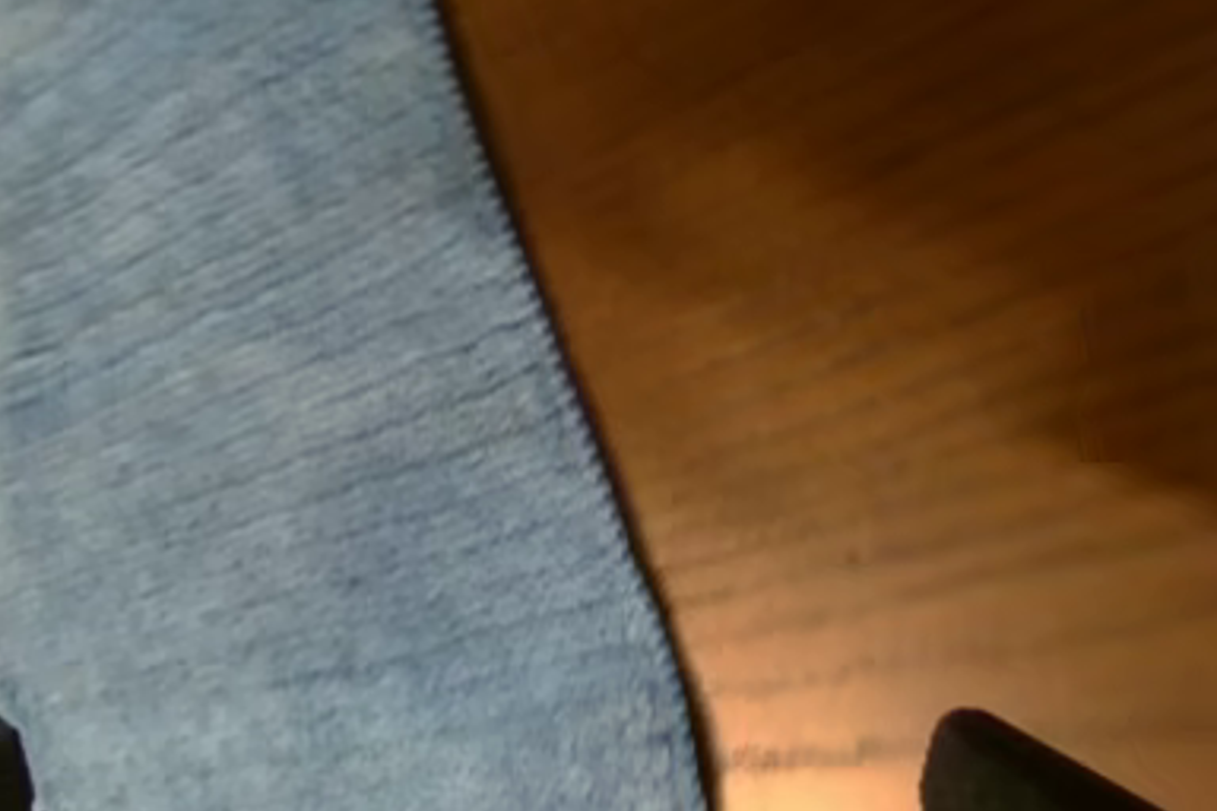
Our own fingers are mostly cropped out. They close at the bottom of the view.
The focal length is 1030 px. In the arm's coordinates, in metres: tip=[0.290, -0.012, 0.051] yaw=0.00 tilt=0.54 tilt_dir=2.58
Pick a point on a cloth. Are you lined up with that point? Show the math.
Cloth: pixel (64, 391)
Going straight down, the gripper lands at: (654, 605)
Gap right in the image ~ -0.117 m
Gap up in the image ~ 0.024 m
Image right, in the arm's axes = (cos(yaw), sin(yaw)) = (cos(0.00), sin(0.00)) = (1.000, 0.000)
Image up, in the arm's axes = (-sin(yaw), cos(yaw)) = (0.000, 1.000)
Move = gap right * image right + gap up * image up = -0.117 * (1.000, 0.000) + 0.024 * (0.000, 1.000) = (-0.117, 0.024) m
New position = tip + move = (0.290, -0.012) + (-0.117, 0.024) = (0.173, 0.012) m
Length of the move = sqrt((-0.117)**2 + 0.024**2) = 0.119 m
Lined up (within 0.02 m)? 0.119 >= 0.02, so no
